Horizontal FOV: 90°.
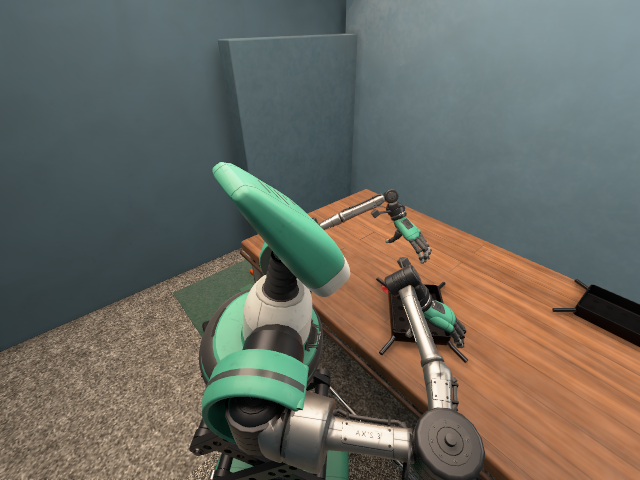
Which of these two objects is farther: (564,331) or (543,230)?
(543,230)

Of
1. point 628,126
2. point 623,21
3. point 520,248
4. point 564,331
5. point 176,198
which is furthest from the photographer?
point 176,198

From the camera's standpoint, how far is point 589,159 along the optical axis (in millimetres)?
1650

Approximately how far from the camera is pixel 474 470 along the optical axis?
41.9cm

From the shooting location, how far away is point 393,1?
2.130 m

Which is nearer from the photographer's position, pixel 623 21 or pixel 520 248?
pixel 623 21

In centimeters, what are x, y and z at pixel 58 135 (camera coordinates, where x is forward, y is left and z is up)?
(172.7, 142.1, 56.8)

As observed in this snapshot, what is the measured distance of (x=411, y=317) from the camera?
633 millimetres

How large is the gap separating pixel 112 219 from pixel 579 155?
2773 millimetres

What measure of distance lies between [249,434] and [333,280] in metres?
0.269

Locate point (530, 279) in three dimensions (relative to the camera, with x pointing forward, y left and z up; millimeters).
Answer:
(1385, -917, -172)

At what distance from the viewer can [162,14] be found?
5.889ft

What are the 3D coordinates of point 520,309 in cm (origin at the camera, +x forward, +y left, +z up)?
(124.3, -78.4, -27.2)

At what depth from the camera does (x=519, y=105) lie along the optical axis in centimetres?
179.9

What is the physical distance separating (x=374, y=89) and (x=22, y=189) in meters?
2.374

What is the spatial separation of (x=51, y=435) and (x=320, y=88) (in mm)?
2657

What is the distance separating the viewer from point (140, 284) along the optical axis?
2.398 metres

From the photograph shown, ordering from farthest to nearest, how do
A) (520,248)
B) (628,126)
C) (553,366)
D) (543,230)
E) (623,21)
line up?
(520,248) > (543,230) > (628,126) > (623,21) > (553,366)

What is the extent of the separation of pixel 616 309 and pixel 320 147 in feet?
6.978

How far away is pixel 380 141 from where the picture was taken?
8.724ft

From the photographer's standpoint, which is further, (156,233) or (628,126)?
(156,233)

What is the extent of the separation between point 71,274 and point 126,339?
21.76 inches

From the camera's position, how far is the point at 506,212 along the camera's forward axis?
2.079 meters
